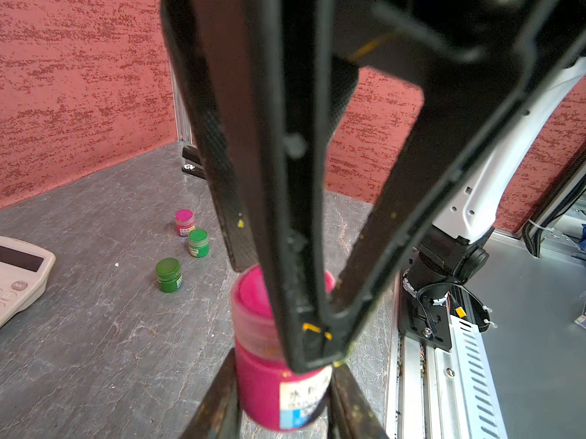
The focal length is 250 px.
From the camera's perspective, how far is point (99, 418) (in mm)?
240

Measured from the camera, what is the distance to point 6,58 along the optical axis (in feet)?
1.330

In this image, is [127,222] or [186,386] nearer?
[186,386]

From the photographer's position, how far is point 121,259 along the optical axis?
1.294 feet

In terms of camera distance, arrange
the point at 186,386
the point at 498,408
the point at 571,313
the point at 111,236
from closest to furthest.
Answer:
the point at 186,386 < the point at 498,408 < the point at 111,236 < the point at 571,313

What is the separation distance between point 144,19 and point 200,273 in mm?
643

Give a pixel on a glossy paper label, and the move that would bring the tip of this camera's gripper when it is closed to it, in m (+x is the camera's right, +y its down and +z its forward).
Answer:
(304,396), offset (0.007, -0.004, -0.027)

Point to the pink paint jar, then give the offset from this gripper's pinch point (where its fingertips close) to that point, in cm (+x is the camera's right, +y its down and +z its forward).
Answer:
[262,388], offset (-0.5, -0.6, -2.7)

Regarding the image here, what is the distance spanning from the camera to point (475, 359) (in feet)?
1.186

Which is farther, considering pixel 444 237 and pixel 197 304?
pixel 197 304

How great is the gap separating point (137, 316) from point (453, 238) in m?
0.421

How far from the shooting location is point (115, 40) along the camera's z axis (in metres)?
0.559

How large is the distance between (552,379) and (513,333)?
6.3 cm

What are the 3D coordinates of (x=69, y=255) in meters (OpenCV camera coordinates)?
(-0.361, 0.055, 0.382)

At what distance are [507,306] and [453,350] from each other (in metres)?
0.169

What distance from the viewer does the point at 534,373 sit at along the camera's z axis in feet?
1.178

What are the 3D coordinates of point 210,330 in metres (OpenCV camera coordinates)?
(-0.113, 0.140, 0.330)

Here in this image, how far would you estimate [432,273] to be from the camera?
0.376 m

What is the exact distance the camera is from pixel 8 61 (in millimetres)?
409
